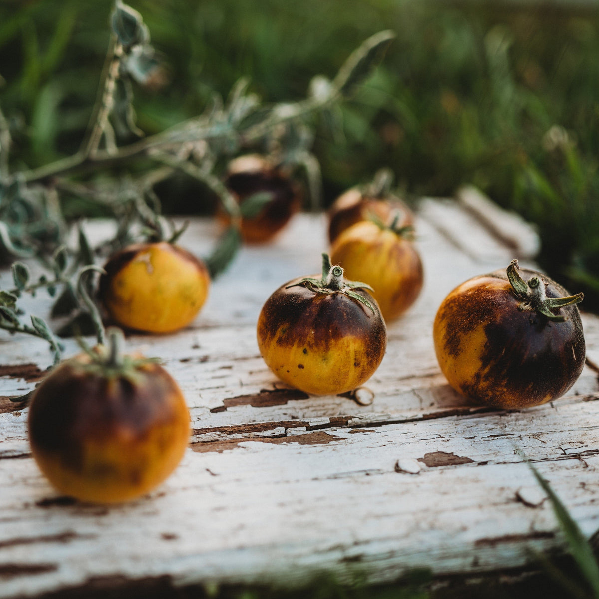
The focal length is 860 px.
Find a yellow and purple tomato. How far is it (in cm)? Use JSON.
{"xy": [509, 338], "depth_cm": 28.0}
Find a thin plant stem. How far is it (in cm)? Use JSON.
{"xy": [105, 104], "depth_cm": 34.3}
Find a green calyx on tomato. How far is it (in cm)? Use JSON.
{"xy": [335, 282], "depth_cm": 28.8}
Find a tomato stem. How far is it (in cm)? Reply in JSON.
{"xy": [538, 295], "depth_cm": 28.3}
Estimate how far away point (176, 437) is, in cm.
24.7
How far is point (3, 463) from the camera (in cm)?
26.7
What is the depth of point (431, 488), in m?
0.27
